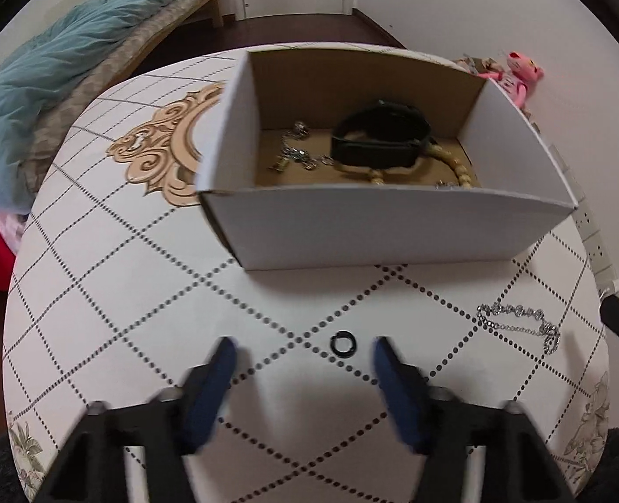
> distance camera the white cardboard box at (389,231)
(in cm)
10.9
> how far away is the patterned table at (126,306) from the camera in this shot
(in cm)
13.2
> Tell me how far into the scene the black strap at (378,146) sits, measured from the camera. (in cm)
14.9
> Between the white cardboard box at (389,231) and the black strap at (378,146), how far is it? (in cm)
6.8
